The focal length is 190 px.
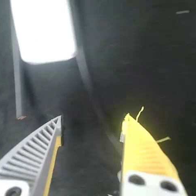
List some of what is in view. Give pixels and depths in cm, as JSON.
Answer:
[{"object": "white block", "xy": [44, 30], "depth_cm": 11.5}]

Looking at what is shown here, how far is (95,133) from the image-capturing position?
140 millimetres

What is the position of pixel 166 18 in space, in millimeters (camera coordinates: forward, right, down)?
(142, 50, -58)

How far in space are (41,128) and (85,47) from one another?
0.214 feet

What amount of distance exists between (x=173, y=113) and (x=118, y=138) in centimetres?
4.6

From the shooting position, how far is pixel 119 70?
5.51 inches

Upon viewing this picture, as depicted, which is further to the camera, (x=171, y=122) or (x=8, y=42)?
(x=171, y=122)

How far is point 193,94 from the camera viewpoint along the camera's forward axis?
0.489ft

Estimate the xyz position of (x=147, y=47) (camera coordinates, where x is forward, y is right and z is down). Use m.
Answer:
(0.142, 0.036, -0.038)

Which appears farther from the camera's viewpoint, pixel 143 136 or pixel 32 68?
pixel 32 68

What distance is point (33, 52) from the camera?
0.377 feet

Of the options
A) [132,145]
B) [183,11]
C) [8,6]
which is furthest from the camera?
[183,11]

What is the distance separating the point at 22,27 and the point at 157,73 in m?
0.10

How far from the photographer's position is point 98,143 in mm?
142

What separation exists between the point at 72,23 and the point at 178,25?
79mm

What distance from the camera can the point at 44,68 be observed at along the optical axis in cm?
13.0

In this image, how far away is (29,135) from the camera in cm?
10.0

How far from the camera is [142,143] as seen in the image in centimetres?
10.0
